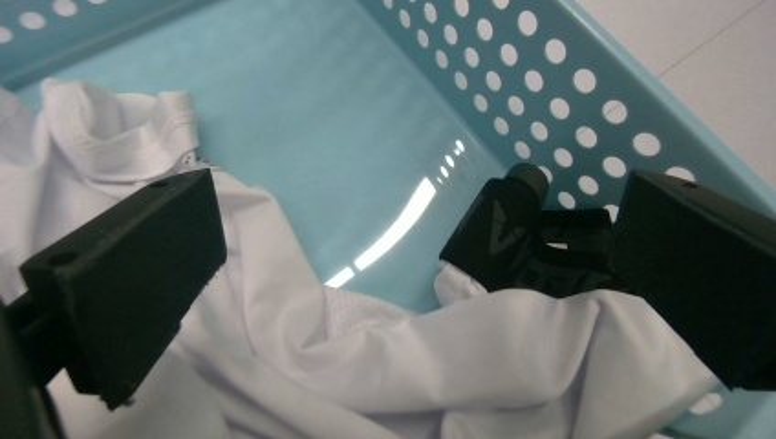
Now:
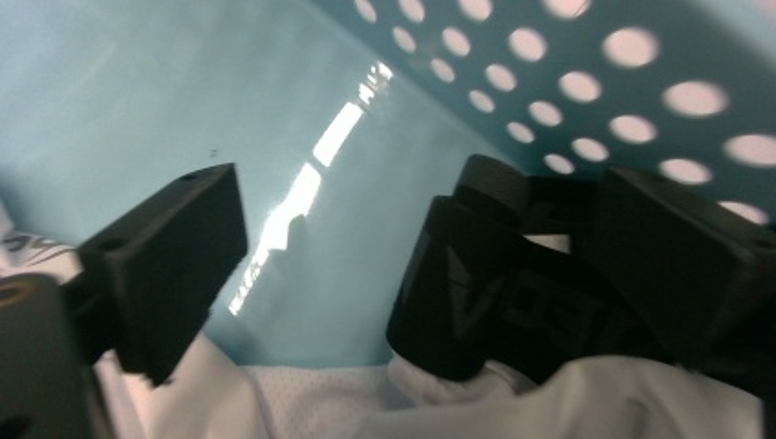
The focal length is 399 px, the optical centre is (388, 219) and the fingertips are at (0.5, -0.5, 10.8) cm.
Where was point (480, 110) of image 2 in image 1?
[519, 158]
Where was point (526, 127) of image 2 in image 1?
[548, 170]
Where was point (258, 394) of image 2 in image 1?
[325, 302]
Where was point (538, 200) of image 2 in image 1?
[550, 225]
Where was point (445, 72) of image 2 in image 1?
[503, 126]
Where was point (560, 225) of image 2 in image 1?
[563, 239]
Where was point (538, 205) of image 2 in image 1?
[549, 229]
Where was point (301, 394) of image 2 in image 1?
[355, 309]
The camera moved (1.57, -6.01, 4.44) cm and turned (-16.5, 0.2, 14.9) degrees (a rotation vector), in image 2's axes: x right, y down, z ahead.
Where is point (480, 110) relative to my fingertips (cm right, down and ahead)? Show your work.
Match in image 1: (519, 158)
Lens distortion: small
Corrected for the turn = (519, 158) rotated by (16.5, -0.2, -14.9) degrees = (493, -4)
Shift in y = -4 - 110 = -114 px
Pixels from centre = -4 - 219 = -223 px
Depth = (focal length * move down - pixels from centre * move ahead) / shift = (399 * (-6.01) - (-223) * 4.44) / (-114) = (-2397.99 - (-990.12)) / (-114) = -1407.87 / (-114) = 12.3 cm
Right of the camera = (x - centre x) * depth / focal length = (480 - 388) * 12.3 / 399 = 2.8 cm
Down from the camera = (y - centre y) * depth / focal length = (110 - 219) * 12.3 / 399 = -3.4 cm
Offset = (right, down, depth) - fingertips = (2.8, -3.4, 12.3) - (0.5, -0.5, 10.8) = (2.3, -2.9, 1.5) cm
Between the fingers? no
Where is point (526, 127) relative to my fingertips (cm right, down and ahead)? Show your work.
Match in image 1: (548, 170)
Lens distortion: small
Corrected for the turn = (548, 170) rotated by (16.5, -0.2, -14.9) degrees = (526, 2)
Shift in y = 2 - 127 = -125 px
Pixels from centre = 2 - 219 = -217 px
Depth = (focal length * move down - pixels from centre * move ahead) / shift = (399 * (-6.01) - (-217) * 4.44) / (-125) = (-2397.99 - (-963.48)) / (-125) = -1434.51 / (-125) = 11.5 cm
Right of the camera = (x - centre x) * depth / focal length = (526 - 388) * 11.5 / 399 = 4.0 cm
Down from the camera = (y - centre y) * depth / focal length = (127 - 219) * 11.5 / 399 = -2.7 cm
Offset = (right, down, depth) - fingertips = (4.0, -2.7, 11.5) - (0.5, -0.5, 10.8) = (3.5, -2.2, 0.7) cm
Between the fingers? no
